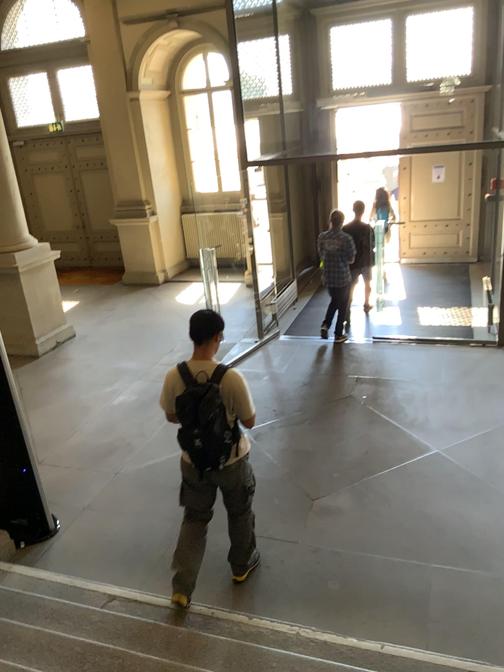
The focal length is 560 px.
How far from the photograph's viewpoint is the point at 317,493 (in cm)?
438

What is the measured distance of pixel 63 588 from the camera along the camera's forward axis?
341cm

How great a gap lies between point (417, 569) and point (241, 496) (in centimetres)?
123

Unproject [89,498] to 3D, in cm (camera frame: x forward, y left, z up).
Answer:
(455, 132, -139)

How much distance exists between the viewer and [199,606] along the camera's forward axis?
3.28 meters

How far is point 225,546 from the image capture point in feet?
13.0

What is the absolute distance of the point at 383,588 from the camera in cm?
346

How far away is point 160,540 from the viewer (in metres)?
4.10

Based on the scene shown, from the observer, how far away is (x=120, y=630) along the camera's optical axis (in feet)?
9.69

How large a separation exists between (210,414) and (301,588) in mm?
1400

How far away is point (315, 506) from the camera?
4234 mm

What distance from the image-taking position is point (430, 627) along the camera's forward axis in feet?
10.3

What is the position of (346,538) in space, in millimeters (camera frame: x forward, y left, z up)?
(3902, -669, -1465)

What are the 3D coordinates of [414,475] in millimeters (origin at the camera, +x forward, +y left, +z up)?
(4461, -1310, -1171)
